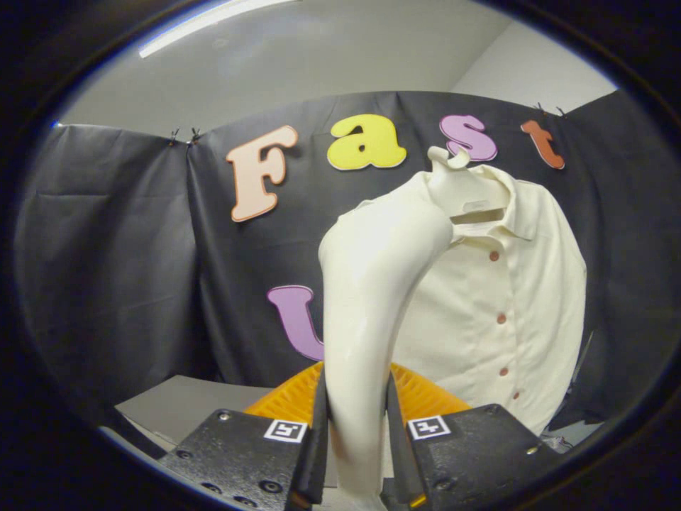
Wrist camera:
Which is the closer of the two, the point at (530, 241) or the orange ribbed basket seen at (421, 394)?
I'd say the orange ribbed basket seen at (421, 394).
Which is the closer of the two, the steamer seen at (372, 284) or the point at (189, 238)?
I'd say the steamer seen at (372, 284).
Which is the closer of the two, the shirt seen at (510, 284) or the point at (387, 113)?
I'd say the shirt seen at (510, 284).
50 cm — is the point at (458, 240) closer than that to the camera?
Yes
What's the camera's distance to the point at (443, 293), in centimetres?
Looks like 26 cm.
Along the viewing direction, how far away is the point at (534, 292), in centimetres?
Roughly 24 cm from the viewpoint.
